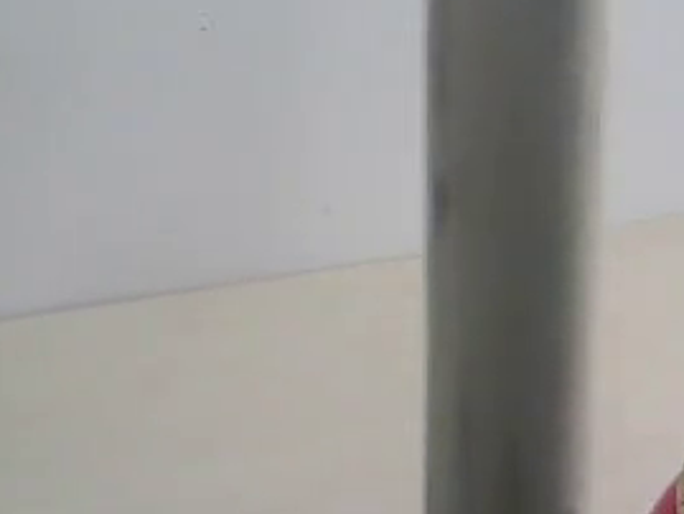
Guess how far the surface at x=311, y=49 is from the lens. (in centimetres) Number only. 72.9
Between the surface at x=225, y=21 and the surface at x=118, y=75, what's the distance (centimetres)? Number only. 6.3
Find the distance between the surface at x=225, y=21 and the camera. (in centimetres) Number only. 69.3
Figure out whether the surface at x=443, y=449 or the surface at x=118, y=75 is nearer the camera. surface at x=443, y=449
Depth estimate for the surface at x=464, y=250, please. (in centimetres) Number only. 9.4
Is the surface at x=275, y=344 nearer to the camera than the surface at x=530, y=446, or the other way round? surface at x=530, y=446
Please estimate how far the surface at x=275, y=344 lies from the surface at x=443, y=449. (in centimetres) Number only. 64.1
